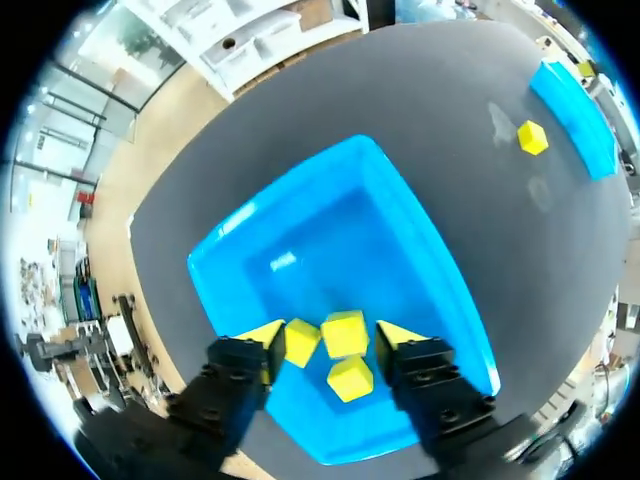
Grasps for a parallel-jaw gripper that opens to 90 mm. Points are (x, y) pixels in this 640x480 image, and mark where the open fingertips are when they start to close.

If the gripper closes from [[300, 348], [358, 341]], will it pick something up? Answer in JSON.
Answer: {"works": false, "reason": "finger_hits_object"}

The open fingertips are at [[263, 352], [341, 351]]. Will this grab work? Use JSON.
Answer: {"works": false, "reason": "finger_hits_object"}

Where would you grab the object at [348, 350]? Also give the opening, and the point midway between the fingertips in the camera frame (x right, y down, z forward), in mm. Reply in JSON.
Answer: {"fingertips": [[317, 330], [379, 320]], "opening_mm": 54, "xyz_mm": [16, 70, 172]}

